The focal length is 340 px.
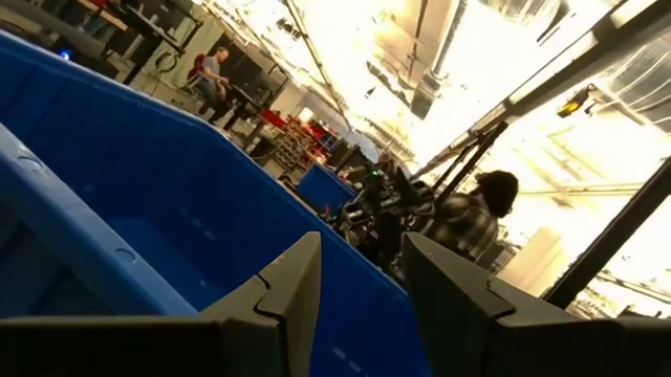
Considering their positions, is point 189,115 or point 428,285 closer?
point 428,285

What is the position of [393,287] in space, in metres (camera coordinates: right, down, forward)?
(0.091, 0.157, 0.554)

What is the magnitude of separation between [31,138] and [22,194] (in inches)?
9.16

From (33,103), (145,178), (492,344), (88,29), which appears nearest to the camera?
(492,344)

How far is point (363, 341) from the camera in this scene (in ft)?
1.82

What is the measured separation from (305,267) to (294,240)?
1.648 ft

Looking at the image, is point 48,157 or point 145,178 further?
point 145,178

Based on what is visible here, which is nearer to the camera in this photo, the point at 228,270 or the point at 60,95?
the point at 60,95

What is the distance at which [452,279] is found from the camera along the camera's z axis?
73 mm

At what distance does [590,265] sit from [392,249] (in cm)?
40.4

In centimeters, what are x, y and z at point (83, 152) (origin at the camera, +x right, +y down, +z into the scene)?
(-27.9, -4.3, 36.9)

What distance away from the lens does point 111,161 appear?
0.41 m

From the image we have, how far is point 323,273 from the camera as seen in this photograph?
22.65 inches

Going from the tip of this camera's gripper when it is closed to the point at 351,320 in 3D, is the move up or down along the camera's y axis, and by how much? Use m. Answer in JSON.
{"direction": "down", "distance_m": 0.195}

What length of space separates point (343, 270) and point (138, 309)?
0.45 meters

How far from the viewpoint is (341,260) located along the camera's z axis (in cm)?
57.0

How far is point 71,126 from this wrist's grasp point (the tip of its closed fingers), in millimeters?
369

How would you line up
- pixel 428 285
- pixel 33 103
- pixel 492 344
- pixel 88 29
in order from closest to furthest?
1. pixel 492 344
2. pixel 428 285
3. pixel 33 103
4. pixel 88 29

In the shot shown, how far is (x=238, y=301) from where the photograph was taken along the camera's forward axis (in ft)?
0.20

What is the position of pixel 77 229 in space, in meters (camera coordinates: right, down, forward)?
(-0.107, 0.016, 0.138)

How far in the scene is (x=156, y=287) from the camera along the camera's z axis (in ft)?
0.45

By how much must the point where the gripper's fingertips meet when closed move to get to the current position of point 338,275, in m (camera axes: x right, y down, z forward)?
(-0.010, 0.123, 0.462)

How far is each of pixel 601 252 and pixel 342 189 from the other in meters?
1.64

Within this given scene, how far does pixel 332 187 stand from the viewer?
224.1 centimetres

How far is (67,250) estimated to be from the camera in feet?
0.45

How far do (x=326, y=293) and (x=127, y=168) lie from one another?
354mm

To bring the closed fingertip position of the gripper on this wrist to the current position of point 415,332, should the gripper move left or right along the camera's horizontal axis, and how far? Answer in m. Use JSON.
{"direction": "right", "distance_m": 0.113}
